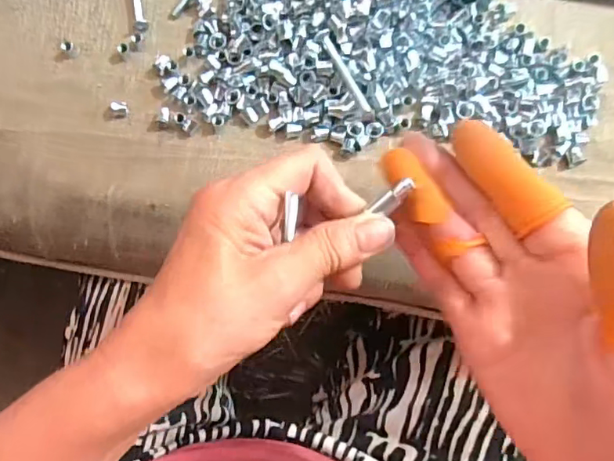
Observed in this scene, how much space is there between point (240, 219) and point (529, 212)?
12.3cm

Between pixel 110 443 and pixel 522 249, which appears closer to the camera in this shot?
pixel 110 443

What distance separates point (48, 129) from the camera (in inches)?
12.29

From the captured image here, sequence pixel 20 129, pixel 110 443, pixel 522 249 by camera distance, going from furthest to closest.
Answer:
pixel 20 129 > pixel 522 249 > pixel 110 443

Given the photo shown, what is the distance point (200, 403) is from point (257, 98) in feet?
0.800

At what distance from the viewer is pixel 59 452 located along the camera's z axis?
0.646ft

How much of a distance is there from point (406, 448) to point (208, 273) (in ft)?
0.909

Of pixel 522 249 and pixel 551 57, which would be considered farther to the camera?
pixel 551 57

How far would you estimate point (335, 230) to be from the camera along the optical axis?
0.772 feet

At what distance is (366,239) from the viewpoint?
237 millimetres

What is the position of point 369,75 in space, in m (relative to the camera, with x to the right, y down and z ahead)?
(0.034, -0.090, 0.314)

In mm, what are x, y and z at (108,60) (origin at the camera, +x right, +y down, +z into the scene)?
(-128, -109, 320)

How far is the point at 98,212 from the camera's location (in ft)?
1.012

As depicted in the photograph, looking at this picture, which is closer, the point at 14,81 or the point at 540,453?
the point at 540,453

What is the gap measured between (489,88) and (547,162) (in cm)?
5.5

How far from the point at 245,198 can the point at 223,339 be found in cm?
6.0

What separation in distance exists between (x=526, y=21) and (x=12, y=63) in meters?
0.321

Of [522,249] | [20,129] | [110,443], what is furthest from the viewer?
[20,129]

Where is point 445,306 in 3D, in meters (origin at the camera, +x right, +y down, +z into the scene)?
(0.063, 0.037, 0.254)

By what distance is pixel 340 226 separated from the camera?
23.7 cm

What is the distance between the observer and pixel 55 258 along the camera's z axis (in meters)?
0.335

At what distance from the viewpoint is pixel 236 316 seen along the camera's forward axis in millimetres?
200

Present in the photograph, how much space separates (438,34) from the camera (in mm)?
325
